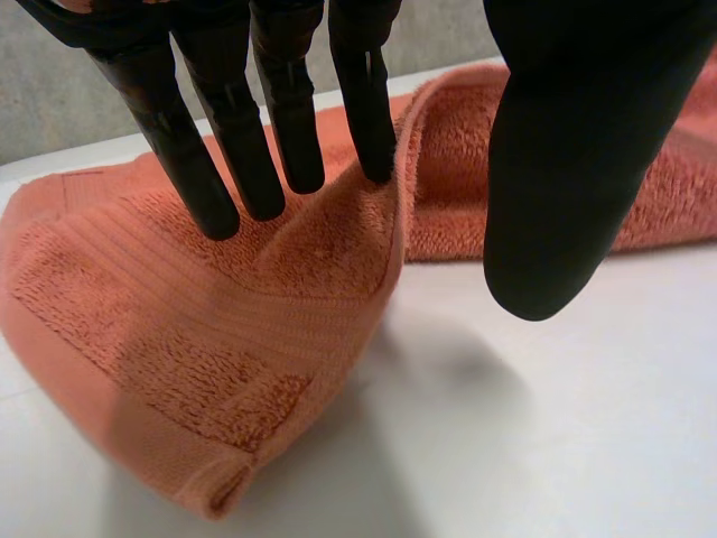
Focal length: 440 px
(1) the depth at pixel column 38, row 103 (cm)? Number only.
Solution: 55.4
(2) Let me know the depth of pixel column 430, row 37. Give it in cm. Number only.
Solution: 67.3
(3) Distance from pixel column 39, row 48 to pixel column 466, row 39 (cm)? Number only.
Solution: 58.9
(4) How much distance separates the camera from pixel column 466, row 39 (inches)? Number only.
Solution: 27.3
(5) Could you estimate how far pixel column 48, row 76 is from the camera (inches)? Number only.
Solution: 21.5
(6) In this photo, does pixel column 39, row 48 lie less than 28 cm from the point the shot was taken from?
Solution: Nope
